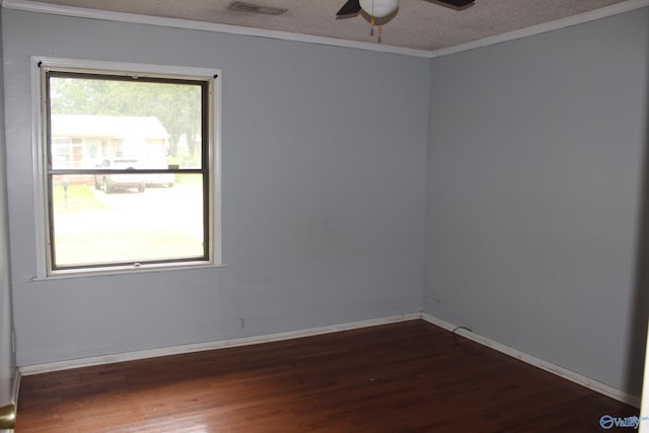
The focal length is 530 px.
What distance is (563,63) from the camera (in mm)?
3801

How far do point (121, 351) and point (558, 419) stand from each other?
10.1 feet

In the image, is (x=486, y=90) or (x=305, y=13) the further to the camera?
(x=486, y=90)

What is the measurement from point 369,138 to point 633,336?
2.57m

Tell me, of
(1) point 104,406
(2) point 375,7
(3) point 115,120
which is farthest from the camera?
(3) point 115,120

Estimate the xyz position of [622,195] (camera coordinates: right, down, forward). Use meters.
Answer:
(1.95, -0.14, 3.47)

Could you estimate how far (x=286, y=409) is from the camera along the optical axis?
3326mm

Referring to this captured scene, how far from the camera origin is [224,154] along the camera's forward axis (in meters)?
4.20

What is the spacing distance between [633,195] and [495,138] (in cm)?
125

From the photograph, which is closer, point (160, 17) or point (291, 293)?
point (160, 17)

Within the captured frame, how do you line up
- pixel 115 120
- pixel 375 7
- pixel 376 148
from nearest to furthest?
1. pixel 375 7
2. pixel 115 120
3. pixel 376 148

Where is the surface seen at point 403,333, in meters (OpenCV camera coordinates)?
(0.71, 1.06, 4.79)

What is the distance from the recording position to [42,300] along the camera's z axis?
373cm

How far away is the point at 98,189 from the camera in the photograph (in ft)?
12.9

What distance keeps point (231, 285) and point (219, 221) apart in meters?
0.54

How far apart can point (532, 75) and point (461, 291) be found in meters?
1.93

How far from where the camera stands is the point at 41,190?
3.66 metres

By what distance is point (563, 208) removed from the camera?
152 inches

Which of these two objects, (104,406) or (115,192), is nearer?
(104,406)

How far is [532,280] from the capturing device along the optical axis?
4.10 meters

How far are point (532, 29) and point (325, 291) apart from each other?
106 inches

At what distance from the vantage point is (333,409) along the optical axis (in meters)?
3.33

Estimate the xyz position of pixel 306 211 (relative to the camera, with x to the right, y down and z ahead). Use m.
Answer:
(-0.15, -0.04, 4.58)
